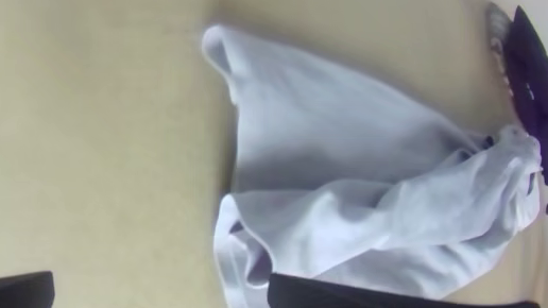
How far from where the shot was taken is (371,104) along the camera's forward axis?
0.280m

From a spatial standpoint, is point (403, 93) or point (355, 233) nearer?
point (355, 233)

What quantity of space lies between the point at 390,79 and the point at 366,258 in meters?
0.164

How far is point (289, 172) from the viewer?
0.688 ft

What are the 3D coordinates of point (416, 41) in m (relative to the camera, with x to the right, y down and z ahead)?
(0.168, -0.124, 0.379)

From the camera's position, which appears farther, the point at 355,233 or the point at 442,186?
the point at 442,186

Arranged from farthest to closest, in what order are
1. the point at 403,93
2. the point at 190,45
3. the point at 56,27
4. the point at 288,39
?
1. the point at 403,93
2. the point at 288,39
3. the point at 190,45
4. the point at 56,27

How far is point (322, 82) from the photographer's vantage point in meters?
0.244

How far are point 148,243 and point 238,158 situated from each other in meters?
0.064

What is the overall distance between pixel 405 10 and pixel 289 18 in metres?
0.199

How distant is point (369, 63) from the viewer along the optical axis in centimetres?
30.9

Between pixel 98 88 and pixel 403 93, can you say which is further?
pixel 403 93

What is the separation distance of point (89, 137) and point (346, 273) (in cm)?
18.2

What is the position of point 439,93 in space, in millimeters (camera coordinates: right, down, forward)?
(193, -69, 387)

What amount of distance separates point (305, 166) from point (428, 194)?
115mm

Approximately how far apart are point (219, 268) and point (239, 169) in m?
0.055

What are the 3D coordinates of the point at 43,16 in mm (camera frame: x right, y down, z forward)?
(-116, -78, 157)

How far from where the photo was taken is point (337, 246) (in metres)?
0.188

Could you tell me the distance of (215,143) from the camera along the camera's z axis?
204 millimetres

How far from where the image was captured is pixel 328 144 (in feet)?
0.764

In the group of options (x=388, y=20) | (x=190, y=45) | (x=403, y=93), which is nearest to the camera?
(x=190, y=45)

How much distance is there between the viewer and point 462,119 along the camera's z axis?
42.0 centimetres

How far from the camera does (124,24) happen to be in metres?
0.184
